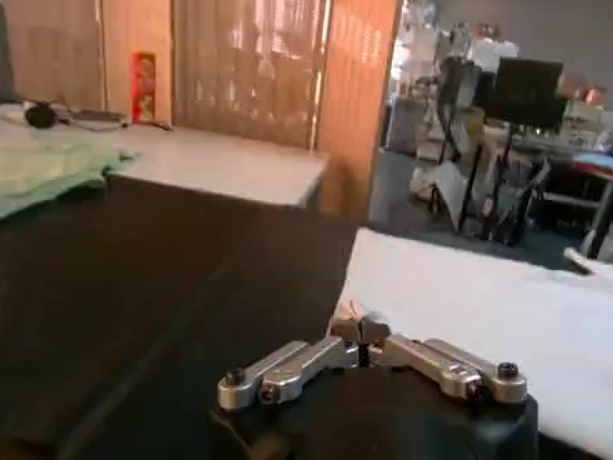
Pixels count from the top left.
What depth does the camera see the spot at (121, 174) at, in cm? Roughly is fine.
79 cm.
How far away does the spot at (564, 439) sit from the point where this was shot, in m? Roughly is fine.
Its depth is about 0.29 m.
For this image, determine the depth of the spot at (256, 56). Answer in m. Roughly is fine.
It's roughly 1.37 m from the lens.
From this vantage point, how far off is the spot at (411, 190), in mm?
Somewhere near 4096 mm.
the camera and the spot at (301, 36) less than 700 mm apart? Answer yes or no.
No.
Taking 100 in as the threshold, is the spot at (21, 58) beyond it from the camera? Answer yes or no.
No.
